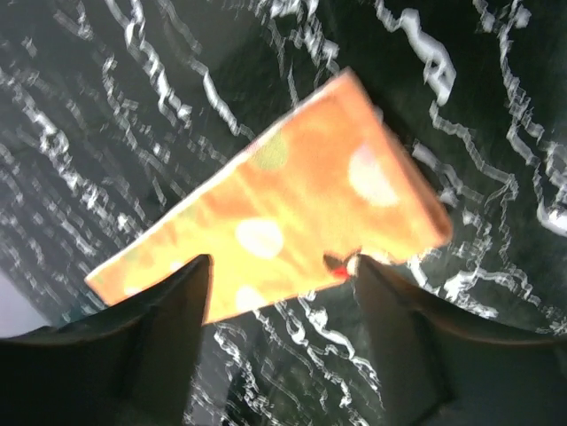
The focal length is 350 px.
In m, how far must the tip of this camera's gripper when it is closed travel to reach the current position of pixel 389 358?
0.061

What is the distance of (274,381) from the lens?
0.445 metres

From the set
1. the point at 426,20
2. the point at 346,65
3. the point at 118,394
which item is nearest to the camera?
the point at 118,394

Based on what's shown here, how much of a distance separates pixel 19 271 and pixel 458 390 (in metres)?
0.828

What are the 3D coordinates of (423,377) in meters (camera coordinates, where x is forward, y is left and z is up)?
(0.077, -0.031, -0.036)

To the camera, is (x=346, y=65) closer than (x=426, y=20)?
No

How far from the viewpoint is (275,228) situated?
294 mm

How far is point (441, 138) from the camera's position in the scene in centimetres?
20.7

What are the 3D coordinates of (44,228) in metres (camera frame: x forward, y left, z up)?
(0.523, 0.370, -0.018)

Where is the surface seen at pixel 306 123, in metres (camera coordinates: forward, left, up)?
(0.229, -0.013, 0.061)

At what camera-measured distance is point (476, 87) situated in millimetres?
186

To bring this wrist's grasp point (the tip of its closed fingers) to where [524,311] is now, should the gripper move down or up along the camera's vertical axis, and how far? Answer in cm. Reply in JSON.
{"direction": "down", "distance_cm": 4.6}

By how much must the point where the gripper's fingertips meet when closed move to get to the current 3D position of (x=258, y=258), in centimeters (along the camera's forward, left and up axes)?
(17.9, 2.5, -2.0)

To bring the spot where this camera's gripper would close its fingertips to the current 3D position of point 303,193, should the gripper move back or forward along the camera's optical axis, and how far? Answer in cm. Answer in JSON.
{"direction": "forward", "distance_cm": 10.7}

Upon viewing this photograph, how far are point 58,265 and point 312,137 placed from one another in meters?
0.540

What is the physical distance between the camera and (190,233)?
13.96 inches

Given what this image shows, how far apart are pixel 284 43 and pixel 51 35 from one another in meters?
0.235

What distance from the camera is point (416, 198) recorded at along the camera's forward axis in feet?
0.704

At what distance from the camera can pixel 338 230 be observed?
0.256m

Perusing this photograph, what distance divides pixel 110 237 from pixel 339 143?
0.352m

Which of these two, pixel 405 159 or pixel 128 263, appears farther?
pixel 128 263

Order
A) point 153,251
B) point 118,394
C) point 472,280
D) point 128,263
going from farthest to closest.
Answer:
point 128,263 > point 153,251 > point 472,280 > point 118,394

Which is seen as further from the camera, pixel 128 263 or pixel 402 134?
pixel 128 263

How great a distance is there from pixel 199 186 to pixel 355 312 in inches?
7.24

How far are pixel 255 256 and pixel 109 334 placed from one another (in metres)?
0.261

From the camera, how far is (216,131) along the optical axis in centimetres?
28.2

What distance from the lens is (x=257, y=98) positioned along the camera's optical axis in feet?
0.817
